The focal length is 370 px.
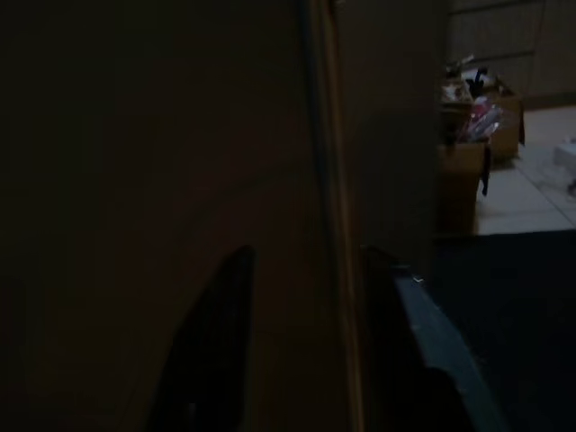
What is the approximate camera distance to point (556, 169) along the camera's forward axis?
106.5 centimetres

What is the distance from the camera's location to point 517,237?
90.8 centimetres

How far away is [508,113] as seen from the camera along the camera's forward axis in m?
1.033

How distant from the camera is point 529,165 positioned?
1.114 m

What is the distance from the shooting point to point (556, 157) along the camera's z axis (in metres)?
1.080

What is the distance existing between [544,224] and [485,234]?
5.91 inches

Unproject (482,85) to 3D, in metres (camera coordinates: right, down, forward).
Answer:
(0.540, -0.374, 1.025)

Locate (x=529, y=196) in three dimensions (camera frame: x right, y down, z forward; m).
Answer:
(0.662, -0.056, 1.008)

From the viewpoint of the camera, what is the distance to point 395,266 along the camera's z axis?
0.281 ft

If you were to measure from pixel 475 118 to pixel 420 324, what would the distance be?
3.099 ft

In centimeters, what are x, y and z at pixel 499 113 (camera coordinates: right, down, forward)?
(49.9, -25.0, 87.2)

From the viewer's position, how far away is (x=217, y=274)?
3.94 inches

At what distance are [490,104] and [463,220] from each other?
11.59 inches

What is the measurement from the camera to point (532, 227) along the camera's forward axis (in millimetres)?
923

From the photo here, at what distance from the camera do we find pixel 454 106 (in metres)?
0.855
